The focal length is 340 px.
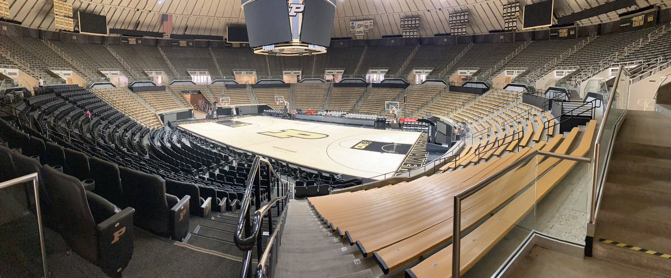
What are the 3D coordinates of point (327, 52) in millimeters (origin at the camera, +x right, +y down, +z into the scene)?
(-1094, -11614, 45719)

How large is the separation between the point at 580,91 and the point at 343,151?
12072mm

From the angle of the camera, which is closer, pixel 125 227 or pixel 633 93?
pixel 125 227

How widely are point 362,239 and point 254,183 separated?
1.97 metres

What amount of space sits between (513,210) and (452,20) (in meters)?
35.9

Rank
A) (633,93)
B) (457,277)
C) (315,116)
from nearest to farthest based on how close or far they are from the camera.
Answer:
(457,277), (633,93), (315,116)

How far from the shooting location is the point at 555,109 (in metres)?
12.7

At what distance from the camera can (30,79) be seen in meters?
25.1

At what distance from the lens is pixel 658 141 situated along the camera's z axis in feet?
13.9

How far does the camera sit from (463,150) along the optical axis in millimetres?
16297

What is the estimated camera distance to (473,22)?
117ft

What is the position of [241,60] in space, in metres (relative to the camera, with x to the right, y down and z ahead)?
(-12.45, -10.42, 44.78)

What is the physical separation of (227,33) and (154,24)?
7997mm

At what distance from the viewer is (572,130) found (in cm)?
888

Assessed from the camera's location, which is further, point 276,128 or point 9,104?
point 276,128

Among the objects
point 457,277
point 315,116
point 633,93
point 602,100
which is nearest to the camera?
point 457,277

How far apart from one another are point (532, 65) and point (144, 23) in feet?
132

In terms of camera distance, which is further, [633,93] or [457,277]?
[633,93]

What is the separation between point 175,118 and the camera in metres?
33.0

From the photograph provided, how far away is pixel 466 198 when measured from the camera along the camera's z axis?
2.11m

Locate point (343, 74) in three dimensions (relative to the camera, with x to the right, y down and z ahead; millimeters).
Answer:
(1027, -8145, 42938)

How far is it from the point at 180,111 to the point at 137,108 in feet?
16.3

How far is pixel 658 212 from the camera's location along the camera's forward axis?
3.06 m
